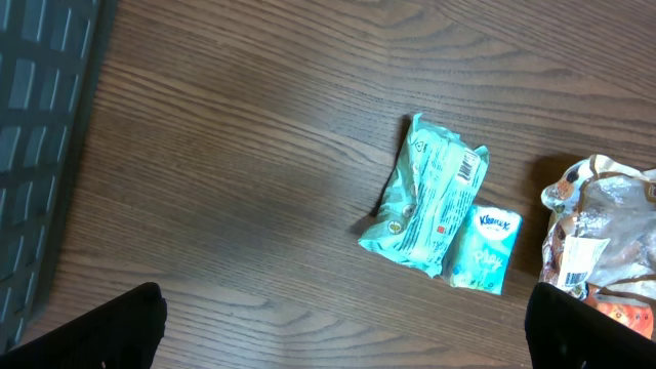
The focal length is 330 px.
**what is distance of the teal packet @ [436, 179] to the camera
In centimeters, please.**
About 27.4cm

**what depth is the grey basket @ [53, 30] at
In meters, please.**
About 0.187m

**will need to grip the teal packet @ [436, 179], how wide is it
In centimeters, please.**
About 6.8cm

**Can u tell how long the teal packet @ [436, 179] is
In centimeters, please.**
About 12.1cm

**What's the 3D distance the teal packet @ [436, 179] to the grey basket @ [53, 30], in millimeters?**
About 272mm

